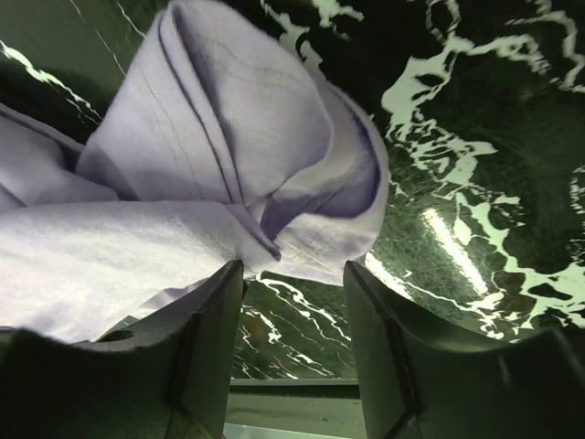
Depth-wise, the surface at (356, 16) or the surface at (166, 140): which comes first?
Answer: The surface at (356, 16)
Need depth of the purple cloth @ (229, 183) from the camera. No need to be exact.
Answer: 144mm
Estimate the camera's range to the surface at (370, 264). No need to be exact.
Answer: 183mm
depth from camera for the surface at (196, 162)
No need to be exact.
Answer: 141mm
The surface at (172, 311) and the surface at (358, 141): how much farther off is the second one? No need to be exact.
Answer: 30mm
